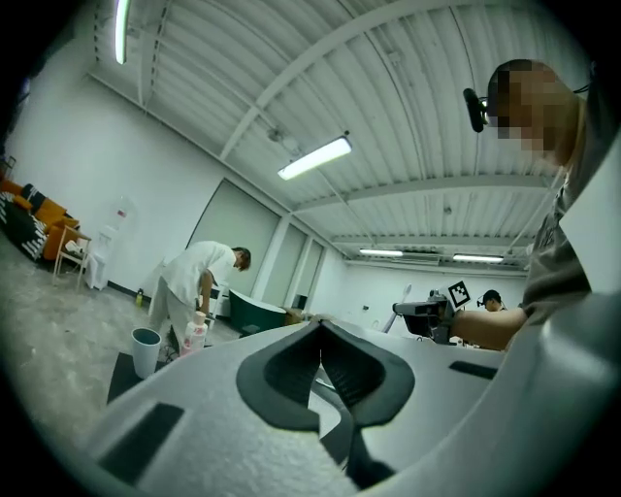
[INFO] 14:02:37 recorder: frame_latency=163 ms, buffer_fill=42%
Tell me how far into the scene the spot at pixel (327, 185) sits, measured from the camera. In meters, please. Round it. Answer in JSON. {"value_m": 2.5}
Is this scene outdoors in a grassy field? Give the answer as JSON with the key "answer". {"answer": "no"}
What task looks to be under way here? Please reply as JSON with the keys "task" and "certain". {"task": "a person wearing a head-mounted device seems to be working with hand-held gripper equipment at a table", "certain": false}
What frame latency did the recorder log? 163 ms
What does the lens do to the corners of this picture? They're darkened, with fisheye distortion.
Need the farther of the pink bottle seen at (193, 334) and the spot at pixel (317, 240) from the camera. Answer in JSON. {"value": "spot at pixel (317, 240)"}
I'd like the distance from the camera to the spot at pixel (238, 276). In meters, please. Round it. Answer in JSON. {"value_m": 2.8}
